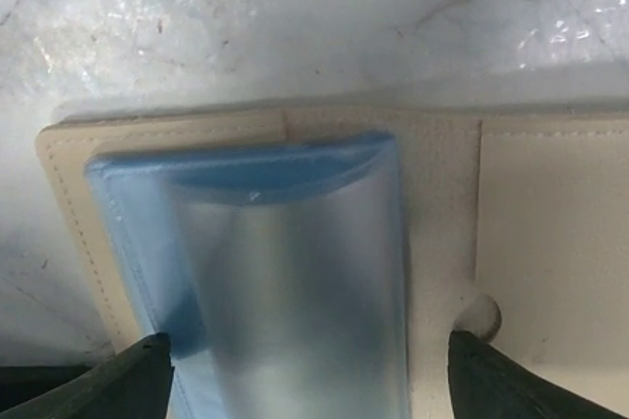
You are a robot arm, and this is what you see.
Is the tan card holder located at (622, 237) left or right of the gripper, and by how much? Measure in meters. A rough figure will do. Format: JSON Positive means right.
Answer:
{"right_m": 0.07}
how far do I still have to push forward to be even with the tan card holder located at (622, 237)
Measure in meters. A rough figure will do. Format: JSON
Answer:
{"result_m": 0.01}
